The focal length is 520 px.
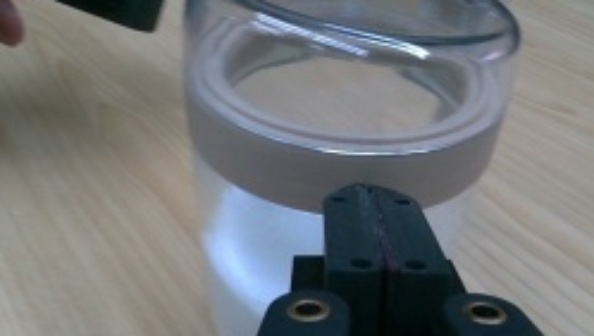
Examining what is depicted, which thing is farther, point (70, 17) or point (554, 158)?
point (70, 17)

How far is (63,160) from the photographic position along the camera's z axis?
243 mm

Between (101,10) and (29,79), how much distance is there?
11.5 cm

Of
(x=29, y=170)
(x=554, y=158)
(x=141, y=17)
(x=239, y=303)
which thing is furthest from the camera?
(x=554, y=158)

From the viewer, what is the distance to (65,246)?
0.20 meters

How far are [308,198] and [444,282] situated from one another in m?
0.06

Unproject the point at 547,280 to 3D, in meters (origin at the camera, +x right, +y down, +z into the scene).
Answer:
(0.099, 0.044, 0.197)

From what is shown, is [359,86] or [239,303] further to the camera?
[239,303]

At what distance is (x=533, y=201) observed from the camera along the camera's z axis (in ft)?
0.77

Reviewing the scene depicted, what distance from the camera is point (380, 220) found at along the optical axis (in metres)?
0.10

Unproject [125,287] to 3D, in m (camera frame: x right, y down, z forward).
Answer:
(-0.061, 0.043, 0.186)

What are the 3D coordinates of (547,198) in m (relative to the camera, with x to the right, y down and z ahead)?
(0.118, 0.015, 0.237)

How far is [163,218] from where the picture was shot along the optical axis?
0.706 feet

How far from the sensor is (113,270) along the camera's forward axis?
192mm

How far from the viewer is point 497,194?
0.24 m

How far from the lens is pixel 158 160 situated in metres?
0.25

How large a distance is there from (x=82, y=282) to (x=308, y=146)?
0.11m

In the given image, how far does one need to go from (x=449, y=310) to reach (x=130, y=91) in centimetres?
25.7

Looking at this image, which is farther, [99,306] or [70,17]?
[70,17]

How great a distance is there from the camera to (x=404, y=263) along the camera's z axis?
79 mm

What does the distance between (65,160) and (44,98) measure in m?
0.06

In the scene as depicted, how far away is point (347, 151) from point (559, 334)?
0.12m

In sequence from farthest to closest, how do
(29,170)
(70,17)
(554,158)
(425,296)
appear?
(70,17) > (554,158) > (29,170) > (425,296)
